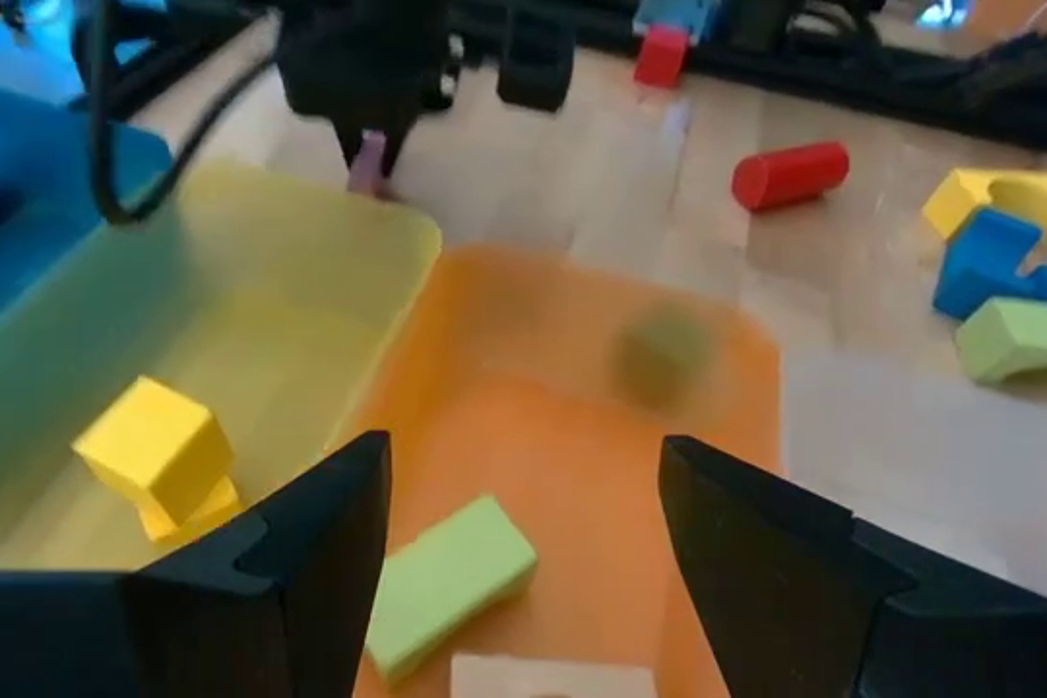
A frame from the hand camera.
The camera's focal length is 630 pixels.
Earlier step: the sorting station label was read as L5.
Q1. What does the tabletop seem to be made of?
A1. It seems to be made of wood.

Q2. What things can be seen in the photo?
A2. There are coloured bins, toy blocks in several colours and shapes, dark gripper fingers, and another dark robot arm with a cable on a table.

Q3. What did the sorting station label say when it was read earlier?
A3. The sorting station label was read as L5.

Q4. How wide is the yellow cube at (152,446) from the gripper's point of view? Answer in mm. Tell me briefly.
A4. Roughly 41 mm.

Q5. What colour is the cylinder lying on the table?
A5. Red

